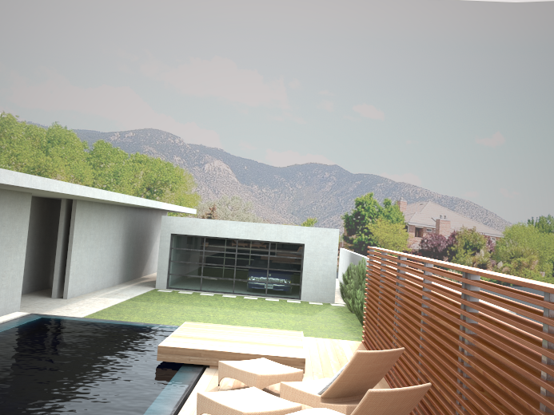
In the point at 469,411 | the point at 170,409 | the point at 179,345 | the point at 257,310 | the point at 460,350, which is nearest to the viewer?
the point at 469,411

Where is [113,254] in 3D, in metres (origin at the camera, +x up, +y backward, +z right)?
(-1.73, -26.11, -6.06)

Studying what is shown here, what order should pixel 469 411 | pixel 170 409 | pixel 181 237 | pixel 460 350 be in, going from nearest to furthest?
pixel 469 411 → pixel 460 350 → pixel 170 409 → pixel 181 237

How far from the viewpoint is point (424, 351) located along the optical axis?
7.46 metres

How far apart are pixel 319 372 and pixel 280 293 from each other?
56.0ft

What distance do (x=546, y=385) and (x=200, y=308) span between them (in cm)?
1828

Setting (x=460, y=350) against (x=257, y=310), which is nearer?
(x=460, y=350)

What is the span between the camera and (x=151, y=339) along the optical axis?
37.9 feet

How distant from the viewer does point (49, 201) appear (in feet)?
75.6

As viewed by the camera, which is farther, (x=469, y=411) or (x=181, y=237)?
(x=181, y=237)

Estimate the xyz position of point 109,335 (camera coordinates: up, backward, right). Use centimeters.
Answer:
(-209, -1162, -275)

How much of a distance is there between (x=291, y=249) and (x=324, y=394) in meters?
19.8

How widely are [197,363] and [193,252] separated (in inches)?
695

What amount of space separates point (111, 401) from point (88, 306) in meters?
12.8

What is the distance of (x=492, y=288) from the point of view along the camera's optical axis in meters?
5.01

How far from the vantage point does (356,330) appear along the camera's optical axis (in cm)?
1940

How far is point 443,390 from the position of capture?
254 inches

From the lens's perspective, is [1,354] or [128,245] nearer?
[1,354]

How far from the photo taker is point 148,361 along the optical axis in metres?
9.78

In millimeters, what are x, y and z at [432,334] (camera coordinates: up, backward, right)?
(-1224, -6965, 1492)

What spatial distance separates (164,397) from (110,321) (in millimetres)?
5573

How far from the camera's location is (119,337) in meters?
11.5

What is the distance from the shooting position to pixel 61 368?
8940 mm
